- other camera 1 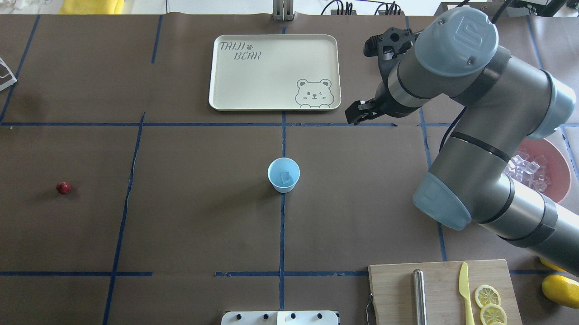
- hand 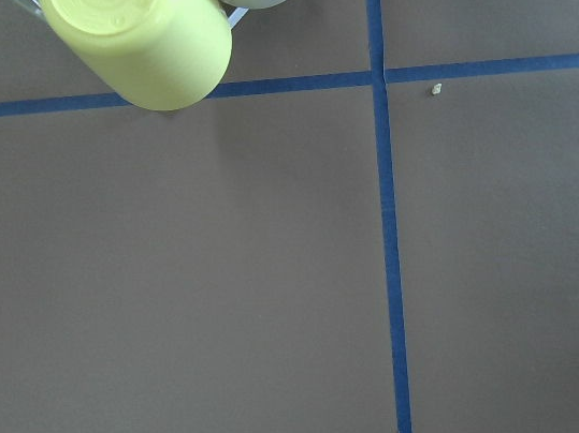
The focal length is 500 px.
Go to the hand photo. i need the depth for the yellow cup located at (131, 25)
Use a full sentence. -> In camera coordinates, the yellow cup located at (131, 25) has a depth of 195mm.
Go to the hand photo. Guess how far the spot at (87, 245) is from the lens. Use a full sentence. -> Looking through the camera, the spot at (87, 245) is about 359mm away.
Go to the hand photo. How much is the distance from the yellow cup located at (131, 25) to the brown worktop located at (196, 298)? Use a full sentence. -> Taking depth into account, the yellow cup located at (131, 25) and the brown worktop located at (196, 298) are 209mm apart.
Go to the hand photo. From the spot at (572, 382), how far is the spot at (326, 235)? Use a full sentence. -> The spot at (572, 382) and the spot at (326, 235) are 201mm apart.
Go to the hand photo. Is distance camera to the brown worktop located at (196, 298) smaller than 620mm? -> yep
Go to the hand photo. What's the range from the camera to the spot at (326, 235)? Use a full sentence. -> Judging by eye, the spot at (326, 235) is 350mm from the camera.
